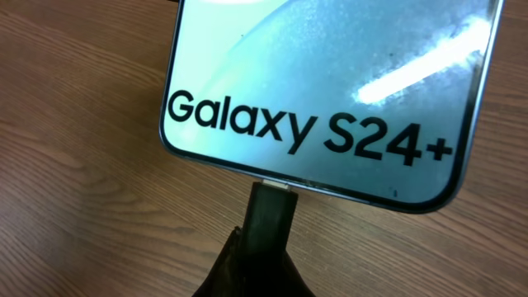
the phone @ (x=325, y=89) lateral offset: 1.5 cm right
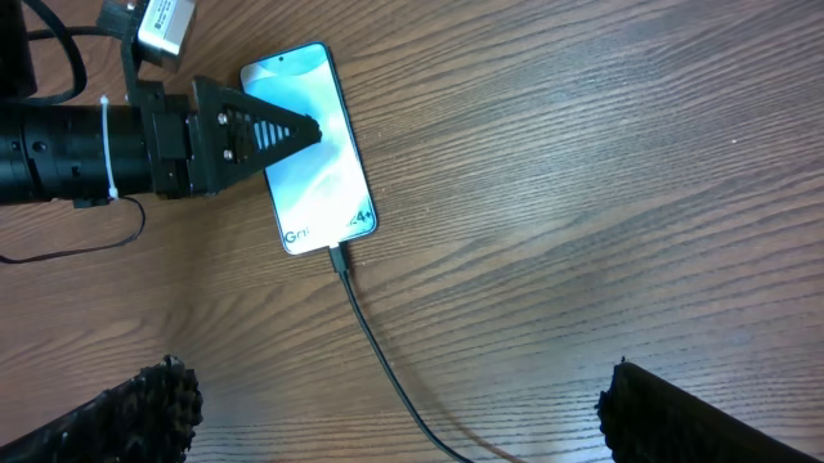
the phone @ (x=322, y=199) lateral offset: 7.1 cm left
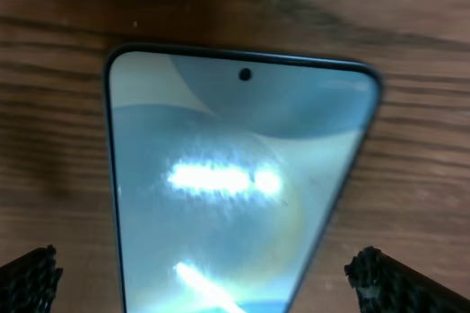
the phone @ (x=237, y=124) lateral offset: 1.5 cm right
